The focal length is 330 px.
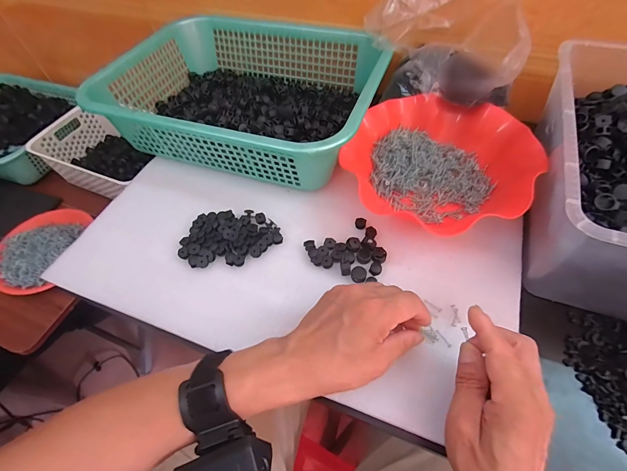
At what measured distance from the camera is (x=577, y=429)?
0.29 metres

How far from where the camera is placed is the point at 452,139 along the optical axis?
46.4cm

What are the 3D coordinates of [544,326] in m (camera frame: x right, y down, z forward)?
(0.240, 0.094, 0.346)

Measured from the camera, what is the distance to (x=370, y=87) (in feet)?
1.38

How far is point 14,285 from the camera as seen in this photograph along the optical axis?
623mm

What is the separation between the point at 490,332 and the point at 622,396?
156 mm

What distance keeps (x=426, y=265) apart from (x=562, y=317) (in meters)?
0.14

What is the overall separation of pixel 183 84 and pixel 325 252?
448 millimetres

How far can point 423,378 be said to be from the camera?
0.32 metres

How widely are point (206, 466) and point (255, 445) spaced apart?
0.130ft

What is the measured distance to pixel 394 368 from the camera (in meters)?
0.32

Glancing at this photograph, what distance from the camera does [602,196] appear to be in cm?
31.7

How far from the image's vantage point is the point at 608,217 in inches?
11.92

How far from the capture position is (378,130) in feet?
1.52

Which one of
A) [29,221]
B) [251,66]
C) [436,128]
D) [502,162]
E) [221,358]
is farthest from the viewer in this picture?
[29,221]

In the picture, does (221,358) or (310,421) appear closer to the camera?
(221,358)

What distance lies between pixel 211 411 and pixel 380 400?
0.498ft

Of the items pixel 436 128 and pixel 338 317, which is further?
pixel 436 128

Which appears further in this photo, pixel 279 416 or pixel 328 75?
pixel 328 75

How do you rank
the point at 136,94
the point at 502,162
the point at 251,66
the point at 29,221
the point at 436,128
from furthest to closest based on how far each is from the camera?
the point at 29,221
the point at 251,66
the point at 136,94
the point at 436,128
the point at 502,162

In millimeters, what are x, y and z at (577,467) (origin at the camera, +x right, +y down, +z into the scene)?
(219, 193, 278)

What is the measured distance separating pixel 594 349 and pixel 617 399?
4.4 cm

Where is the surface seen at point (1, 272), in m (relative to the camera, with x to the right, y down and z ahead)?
(-0.591, 0.070, 0.626)
